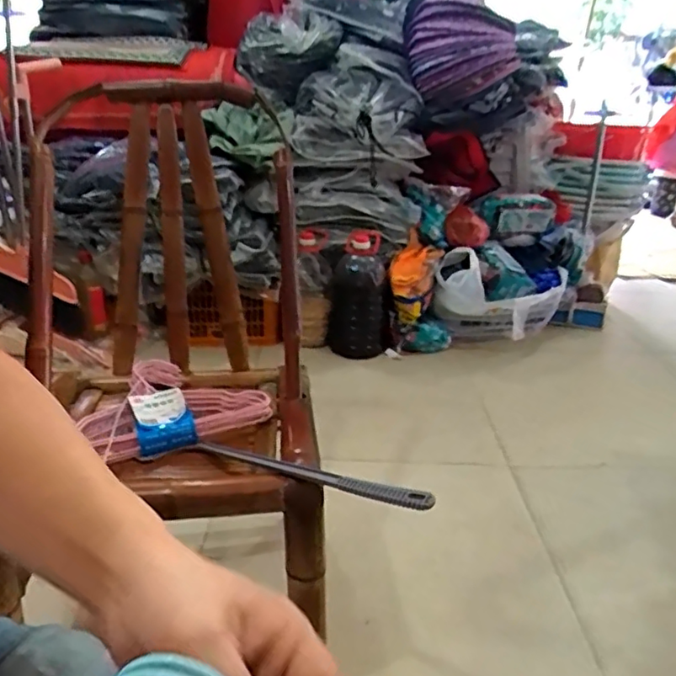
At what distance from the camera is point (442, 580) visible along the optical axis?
901 millimetres

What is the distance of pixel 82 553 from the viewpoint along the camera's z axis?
0.912 ft

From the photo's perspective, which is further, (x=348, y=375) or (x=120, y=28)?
(x=120, y=28)

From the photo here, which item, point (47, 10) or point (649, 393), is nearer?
point (649, 393)

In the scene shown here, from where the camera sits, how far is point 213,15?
2116 millimetres

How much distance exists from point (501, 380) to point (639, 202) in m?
1.045

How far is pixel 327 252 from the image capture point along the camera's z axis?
5.354 ft

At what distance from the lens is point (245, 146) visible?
5.232 ft

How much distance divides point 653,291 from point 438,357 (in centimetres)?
136.8

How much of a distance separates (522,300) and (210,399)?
1110 mm

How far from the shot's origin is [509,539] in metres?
0.994

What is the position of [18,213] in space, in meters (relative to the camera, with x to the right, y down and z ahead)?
(-0.886, -0.345, 1.574)

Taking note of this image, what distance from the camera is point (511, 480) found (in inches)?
45.91

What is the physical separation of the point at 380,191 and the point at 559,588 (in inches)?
47.35

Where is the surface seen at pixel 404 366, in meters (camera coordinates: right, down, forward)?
(0.189, 0.082, 1.620)

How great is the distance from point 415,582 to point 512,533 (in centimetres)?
22.0

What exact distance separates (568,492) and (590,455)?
21.8cm

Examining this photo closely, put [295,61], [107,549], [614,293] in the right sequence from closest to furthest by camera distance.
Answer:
1. [107,549]
2. [295,61]
3. [614,293]

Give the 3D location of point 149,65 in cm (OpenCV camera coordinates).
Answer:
(-58.1, -83.9, 175.9)

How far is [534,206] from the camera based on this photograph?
177.8 cm

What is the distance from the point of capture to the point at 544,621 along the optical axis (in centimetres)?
85.8

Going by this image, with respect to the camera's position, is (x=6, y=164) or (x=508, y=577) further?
(x=6, y=164)

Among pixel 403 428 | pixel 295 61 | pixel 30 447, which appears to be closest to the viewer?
pixel 30 447
